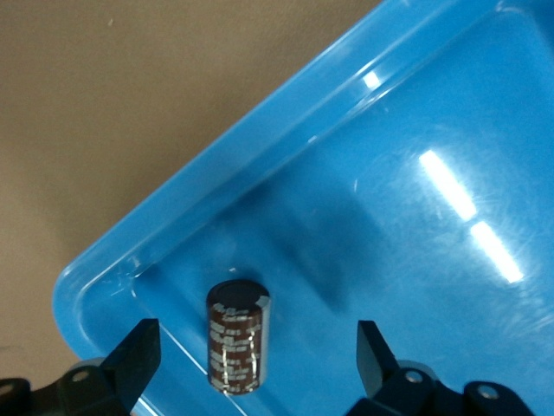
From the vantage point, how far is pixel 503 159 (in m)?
0.14

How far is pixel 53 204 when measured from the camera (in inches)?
6.78

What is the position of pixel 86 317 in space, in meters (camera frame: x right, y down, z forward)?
(-0.091, 0.050, 0.158)

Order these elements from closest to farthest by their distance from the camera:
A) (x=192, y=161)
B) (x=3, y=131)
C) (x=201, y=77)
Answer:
1. (x=192, y=161)
2. (x=201, y=77)
3. (x=3, y=131)

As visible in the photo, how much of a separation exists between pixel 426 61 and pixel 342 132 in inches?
1.58

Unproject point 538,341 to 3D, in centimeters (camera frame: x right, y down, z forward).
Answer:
(12.3, 6.2, 15.9)

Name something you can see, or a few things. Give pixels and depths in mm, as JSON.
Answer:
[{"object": "brown capacitor", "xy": [236, 335], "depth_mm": 146}, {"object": "tray floor", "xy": [416, 260], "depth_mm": 153}]

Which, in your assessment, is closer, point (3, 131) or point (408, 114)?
point (408, 114)

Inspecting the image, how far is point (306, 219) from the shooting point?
15.4cm

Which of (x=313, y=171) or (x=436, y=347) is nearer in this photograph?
(x=313, y=171)

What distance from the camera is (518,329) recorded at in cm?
15.8

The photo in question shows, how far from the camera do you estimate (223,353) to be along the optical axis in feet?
0.49

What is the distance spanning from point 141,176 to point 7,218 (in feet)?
0.28

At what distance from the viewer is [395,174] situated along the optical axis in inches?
5.60

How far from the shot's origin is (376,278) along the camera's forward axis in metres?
0.16

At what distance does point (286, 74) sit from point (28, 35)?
11.5cm

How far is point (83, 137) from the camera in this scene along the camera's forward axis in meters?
0.16

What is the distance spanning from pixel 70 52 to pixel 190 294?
12.5 centimetres
